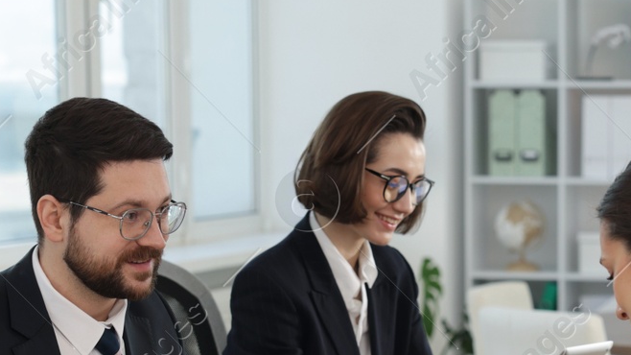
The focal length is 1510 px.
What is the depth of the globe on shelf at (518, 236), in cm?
688.3
